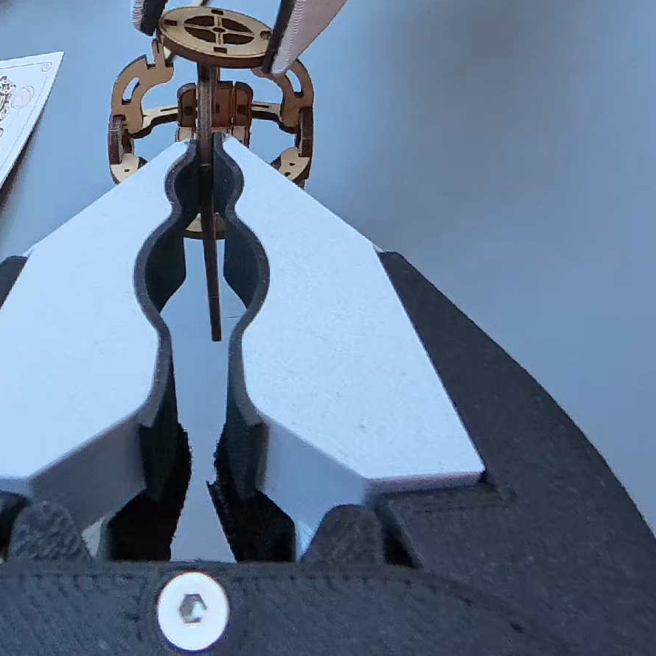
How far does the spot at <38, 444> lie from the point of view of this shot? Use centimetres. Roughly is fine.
7 centimetres
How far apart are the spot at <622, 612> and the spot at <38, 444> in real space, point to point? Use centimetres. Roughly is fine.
6 centimetres
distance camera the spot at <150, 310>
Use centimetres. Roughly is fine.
9 centimetres
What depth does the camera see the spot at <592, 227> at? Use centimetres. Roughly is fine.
19 centimetres
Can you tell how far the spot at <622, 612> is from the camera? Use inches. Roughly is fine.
3 inches
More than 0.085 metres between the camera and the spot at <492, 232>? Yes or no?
yes
